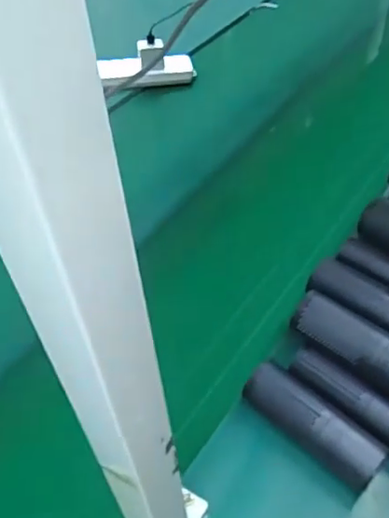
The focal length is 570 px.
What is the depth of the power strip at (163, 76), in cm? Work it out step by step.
Edges: (99, 76), (194, 69)
True size ≈ 17.8 cm
Size in pixels = √((194 − 99)² + (76 − 69)²) = 95 px
Distance = focal length × true size / size in pixels = 570 × 17.8 / 95 = 106.8 cm
